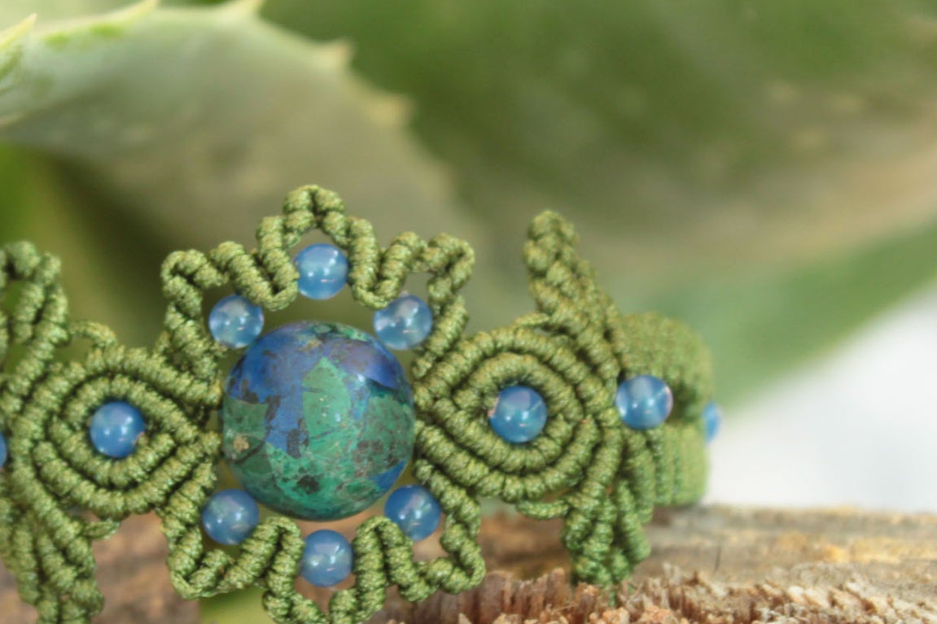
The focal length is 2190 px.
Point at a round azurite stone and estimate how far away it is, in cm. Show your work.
Location: (317, 420)
Edge pixels: (306, 322), (328, 520)
Size in the image = √((328 − 306)² + (520 − 322)²) = 199 px
True size ≈ 1.4 cm
Depth = focal length × true size ÷ size in the image = 2190 × 1.4 ÷ 199 = 15.4 cm
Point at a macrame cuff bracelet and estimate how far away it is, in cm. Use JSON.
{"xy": [296, 421], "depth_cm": 15.6}
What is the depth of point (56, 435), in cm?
15.9
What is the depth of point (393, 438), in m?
0.158
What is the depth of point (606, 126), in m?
0.186
